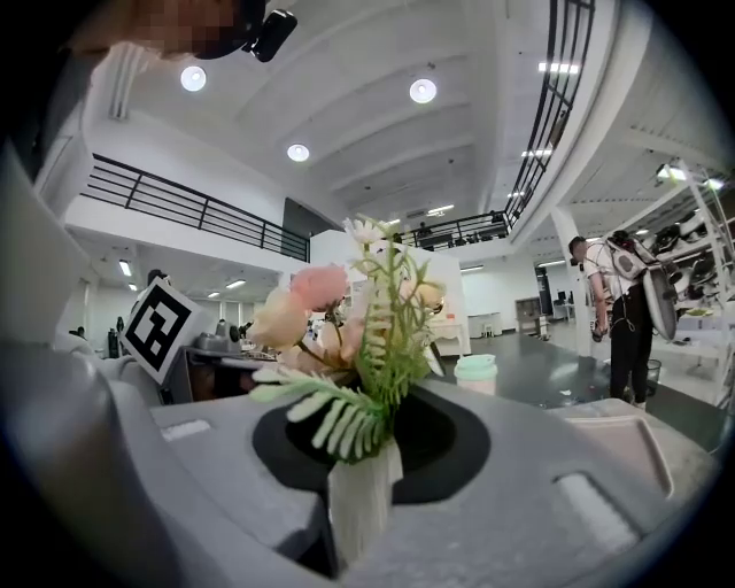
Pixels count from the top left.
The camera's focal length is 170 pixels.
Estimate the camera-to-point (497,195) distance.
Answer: 5.75 metres
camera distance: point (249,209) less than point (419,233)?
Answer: yes
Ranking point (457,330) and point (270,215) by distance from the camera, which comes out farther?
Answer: point (270,215)
